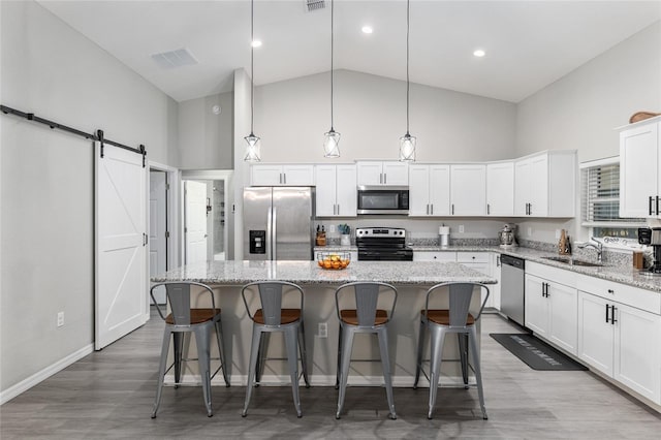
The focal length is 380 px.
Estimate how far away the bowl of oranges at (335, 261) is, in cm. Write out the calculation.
Opposite edges: (317, 261), (350, 261)
Real size: about 29.1 cm
Apparent size = 350 - 317 = 33 px
Distance = focal length * real size / apparent size = 380 * 29.1 / 33 = 335.1 cm
